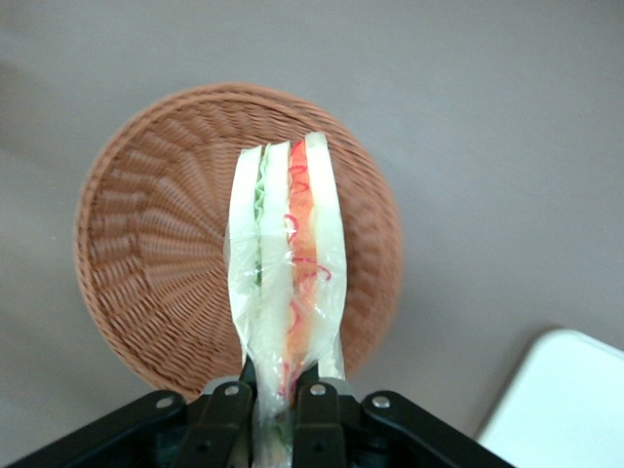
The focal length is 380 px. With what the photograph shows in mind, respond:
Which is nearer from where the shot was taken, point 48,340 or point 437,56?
point 437,56

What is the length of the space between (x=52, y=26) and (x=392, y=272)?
401 millimetres

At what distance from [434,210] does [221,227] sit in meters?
0.205

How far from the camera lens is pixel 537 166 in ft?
1.144

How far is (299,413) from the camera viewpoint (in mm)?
104

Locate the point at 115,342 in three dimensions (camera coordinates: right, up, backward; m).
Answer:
(-0.183, -0.095, -0.346)

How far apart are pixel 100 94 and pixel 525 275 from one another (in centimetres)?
45.2

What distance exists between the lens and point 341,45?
13.71 inches

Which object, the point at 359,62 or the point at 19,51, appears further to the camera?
the point at 19,51

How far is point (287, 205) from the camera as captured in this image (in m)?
0.162

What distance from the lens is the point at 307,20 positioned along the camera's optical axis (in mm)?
348

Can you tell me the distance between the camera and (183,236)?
14.64 inches

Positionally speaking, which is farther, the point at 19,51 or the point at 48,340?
the point at 48,340

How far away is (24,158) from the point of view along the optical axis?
0.389m

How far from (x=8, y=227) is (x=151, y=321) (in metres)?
0.191

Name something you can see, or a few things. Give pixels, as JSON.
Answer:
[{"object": "clear-wrapped triangular sandwich wedge", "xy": [287, 283]}]

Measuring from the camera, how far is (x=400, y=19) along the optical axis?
34.1 cm

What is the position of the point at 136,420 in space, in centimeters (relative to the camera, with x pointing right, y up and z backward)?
(-4.8, -4.9, -10.0)
